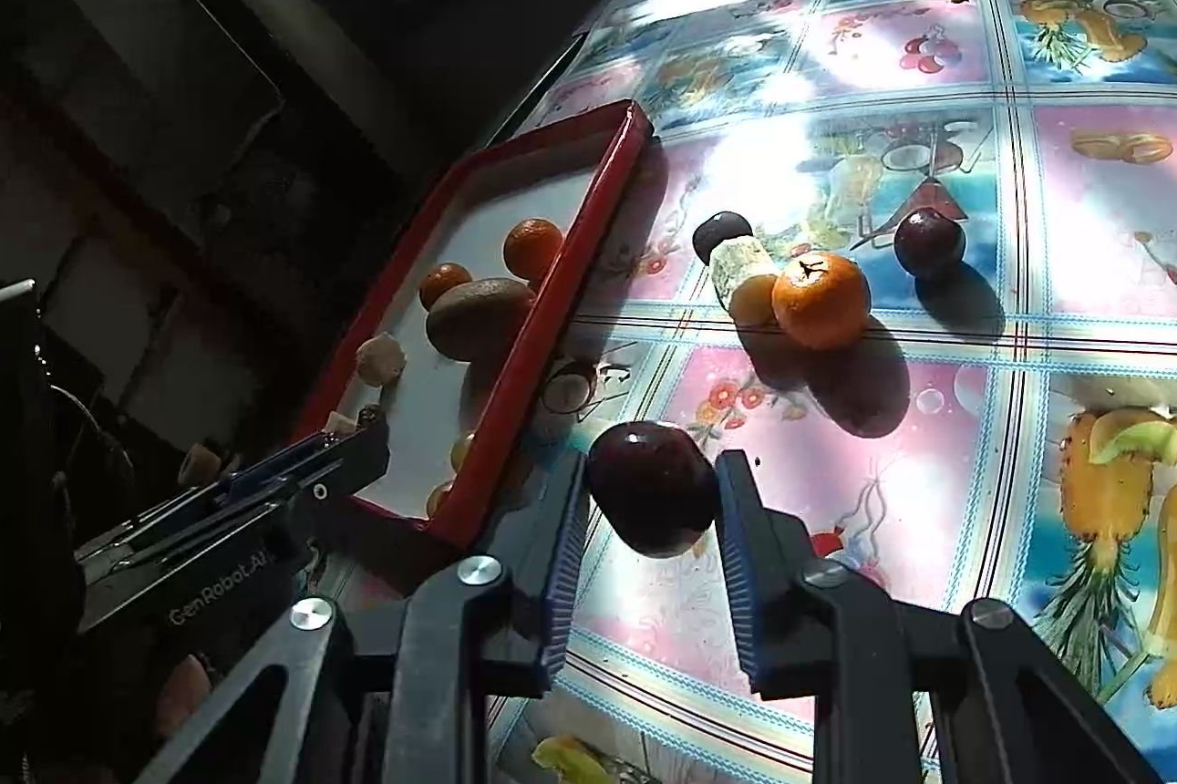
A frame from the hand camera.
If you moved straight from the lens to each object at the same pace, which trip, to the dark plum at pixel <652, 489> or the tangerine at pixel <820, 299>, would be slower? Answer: the tangerine
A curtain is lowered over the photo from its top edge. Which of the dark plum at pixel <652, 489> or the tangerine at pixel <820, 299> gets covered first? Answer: the tangerine
